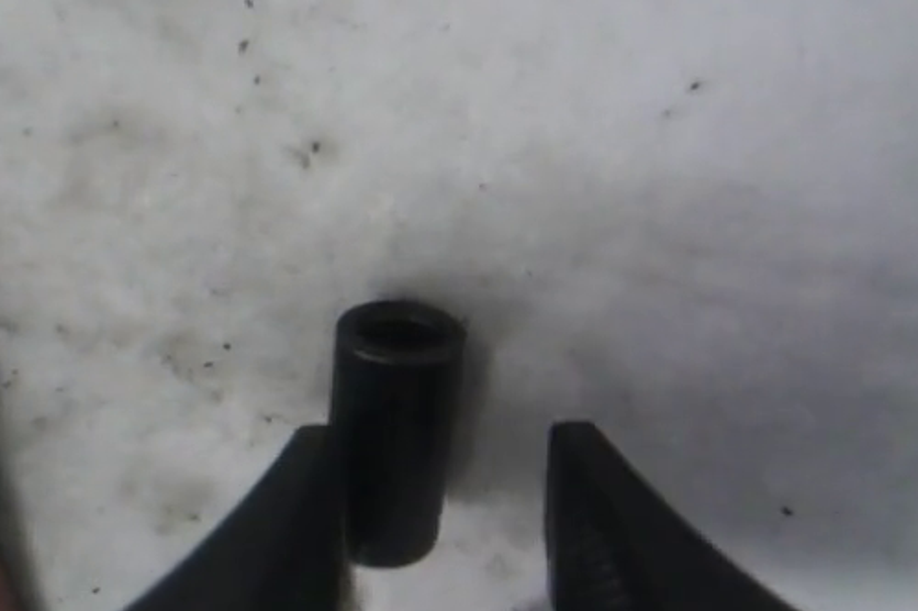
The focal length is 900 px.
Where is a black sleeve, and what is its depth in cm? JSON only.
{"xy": [399, 435], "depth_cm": 11.9}
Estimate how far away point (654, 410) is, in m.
0.127
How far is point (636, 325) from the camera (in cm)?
12.3
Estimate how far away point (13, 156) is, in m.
0.132
